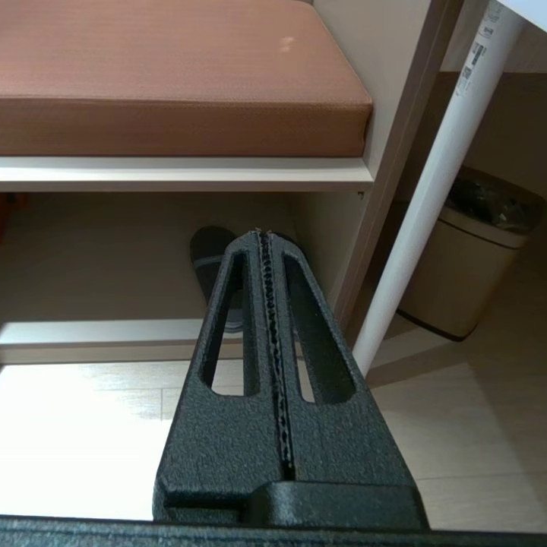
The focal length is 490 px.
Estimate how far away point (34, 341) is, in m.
0.905
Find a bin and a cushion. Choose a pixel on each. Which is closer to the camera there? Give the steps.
Bin: at (490, 215), depth ≈ 83.6 cm
Cushion: at (14, 77), depth ≈ 64.8 cm
Compare the depths: 64.8 < 83.6
Closer to the camera: cushion
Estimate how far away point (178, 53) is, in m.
0.718
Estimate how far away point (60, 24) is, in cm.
76.9
